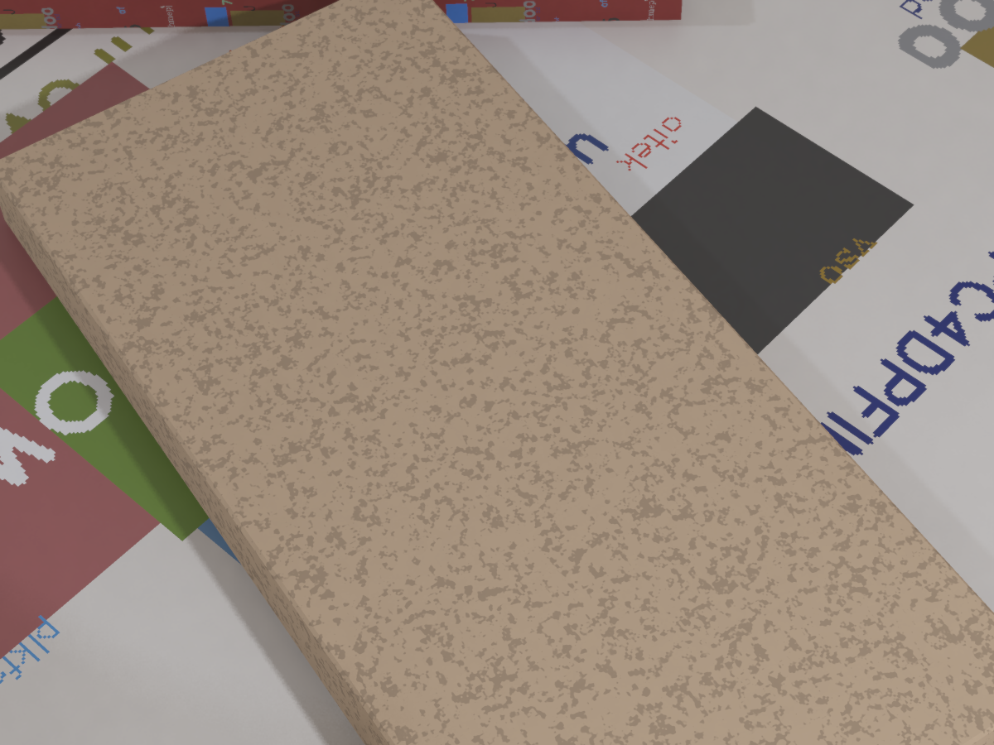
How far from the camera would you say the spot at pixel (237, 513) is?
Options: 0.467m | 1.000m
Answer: 0.467m
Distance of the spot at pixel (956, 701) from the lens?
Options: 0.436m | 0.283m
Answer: 0.436m
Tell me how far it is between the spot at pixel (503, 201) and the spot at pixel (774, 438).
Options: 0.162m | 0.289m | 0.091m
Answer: 0.091m
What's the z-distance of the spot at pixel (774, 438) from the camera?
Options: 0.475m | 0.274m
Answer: 0.475m
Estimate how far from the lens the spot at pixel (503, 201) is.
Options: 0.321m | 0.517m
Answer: 0.517m
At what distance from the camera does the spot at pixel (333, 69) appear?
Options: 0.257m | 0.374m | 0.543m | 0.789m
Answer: 0.543m
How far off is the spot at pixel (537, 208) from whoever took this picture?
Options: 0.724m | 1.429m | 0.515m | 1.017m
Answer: 0.515m
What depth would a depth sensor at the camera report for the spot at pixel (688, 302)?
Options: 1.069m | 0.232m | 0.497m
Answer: 0.497m
